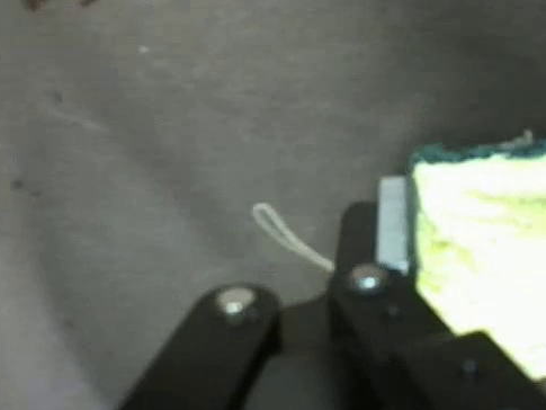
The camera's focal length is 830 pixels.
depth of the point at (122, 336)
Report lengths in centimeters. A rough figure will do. 21 cm
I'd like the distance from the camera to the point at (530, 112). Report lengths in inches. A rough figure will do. 6 in
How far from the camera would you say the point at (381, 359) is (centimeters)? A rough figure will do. 11 cm
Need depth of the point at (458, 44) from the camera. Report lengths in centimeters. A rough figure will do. 16 cm
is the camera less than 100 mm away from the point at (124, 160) no
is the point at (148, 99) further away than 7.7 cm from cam yes
